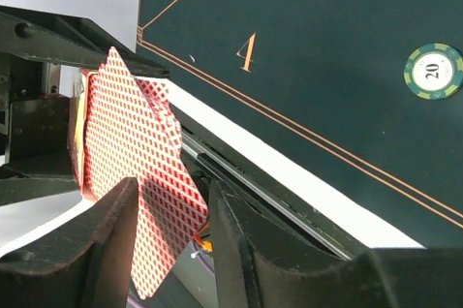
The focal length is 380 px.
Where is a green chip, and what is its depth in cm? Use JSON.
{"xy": [436, 69], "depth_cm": 27.1}
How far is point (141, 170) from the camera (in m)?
0.15
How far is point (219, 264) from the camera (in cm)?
10.9
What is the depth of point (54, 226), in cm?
44.0
